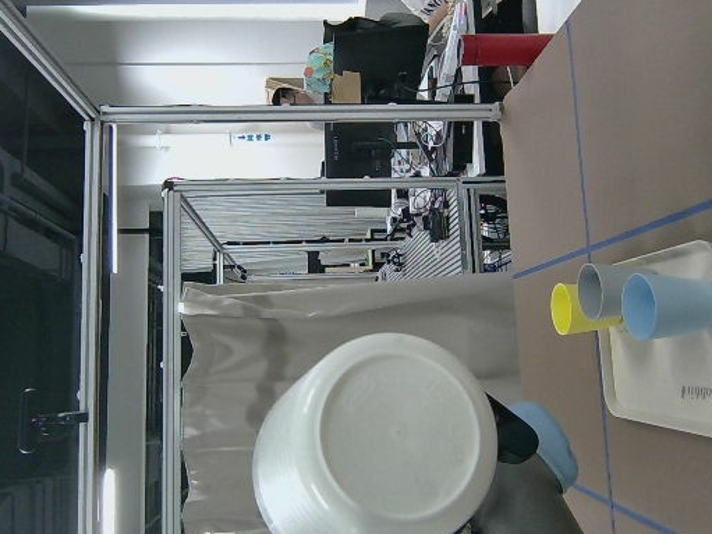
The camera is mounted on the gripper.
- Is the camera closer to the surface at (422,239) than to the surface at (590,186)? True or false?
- false
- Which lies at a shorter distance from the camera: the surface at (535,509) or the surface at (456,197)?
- the surface at (535,509)
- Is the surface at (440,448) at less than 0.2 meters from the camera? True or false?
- false
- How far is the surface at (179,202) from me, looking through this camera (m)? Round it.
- approximately 2.1 meters
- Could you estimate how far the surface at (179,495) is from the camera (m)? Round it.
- approximately 1.9 meters
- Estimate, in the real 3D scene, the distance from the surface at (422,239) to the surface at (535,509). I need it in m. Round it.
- approximately 2.2 meters
